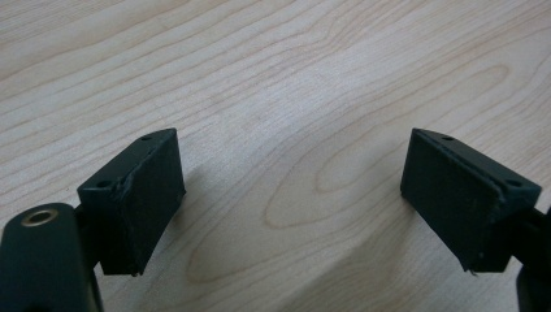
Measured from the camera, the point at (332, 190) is 11 cm away.
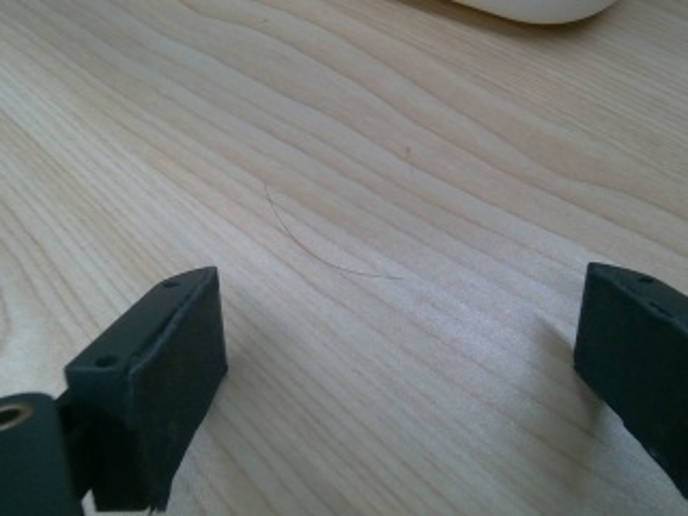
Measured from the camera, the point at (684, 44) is 16 cm away.
